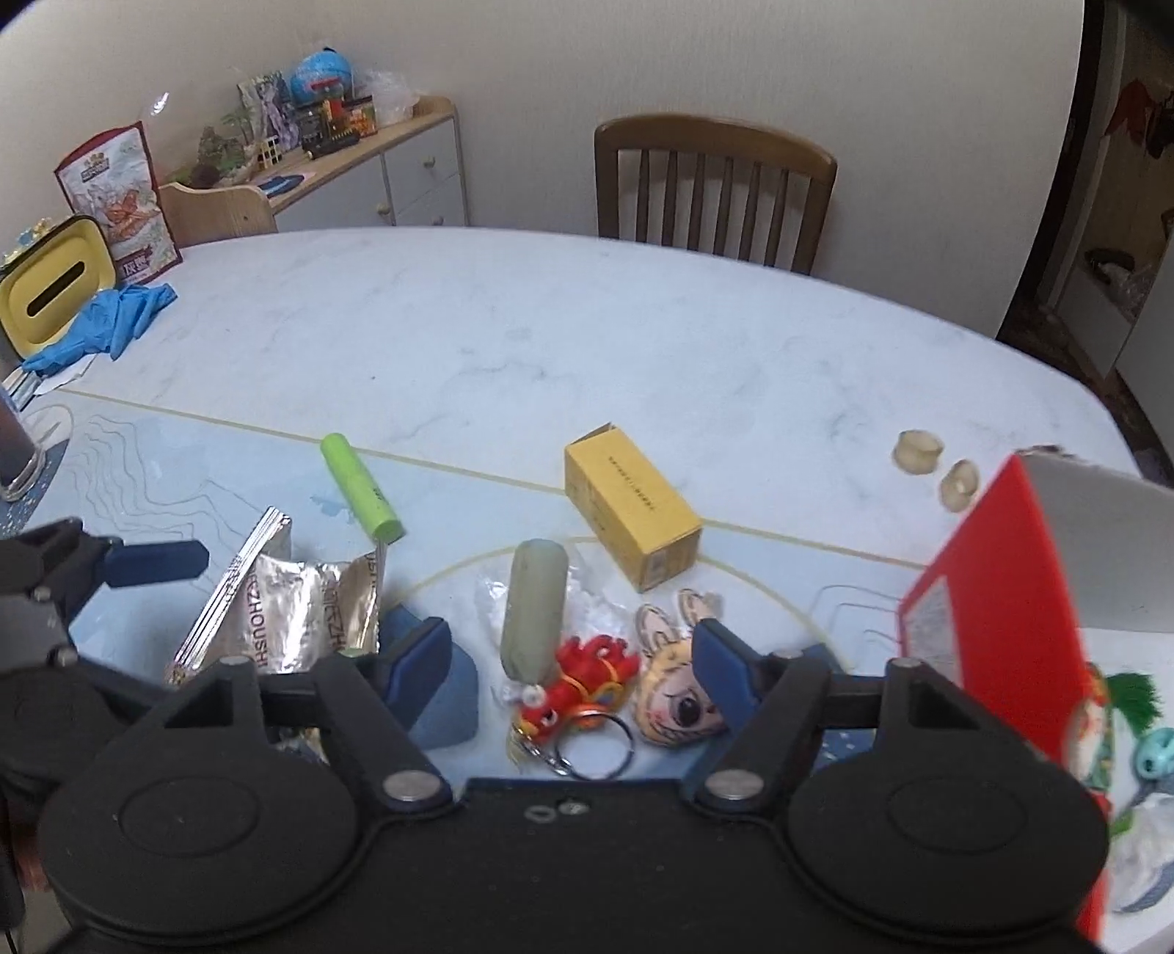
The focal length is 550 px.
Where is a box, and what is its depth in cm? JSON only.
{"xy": [650, 531], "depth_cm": 22.4}
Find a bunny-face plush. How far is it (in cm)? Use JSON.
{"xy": [674, 710], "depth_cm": 18.3}
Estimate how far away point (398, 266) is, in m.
0.458
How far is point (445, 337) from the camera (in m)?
0.374
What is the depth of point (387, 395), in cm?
33.4
